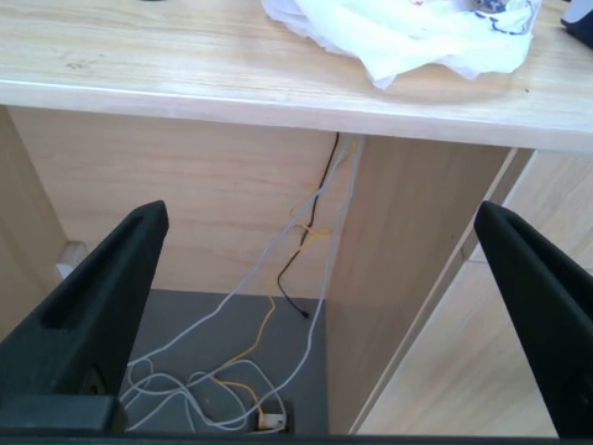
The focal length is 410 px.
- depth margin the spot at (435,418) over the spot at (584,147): 398 mm
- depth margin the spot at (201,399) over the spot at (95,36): 738 mm
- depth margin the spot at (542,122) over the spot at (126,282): 186 mm
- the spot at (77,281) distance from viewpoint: 92 mm
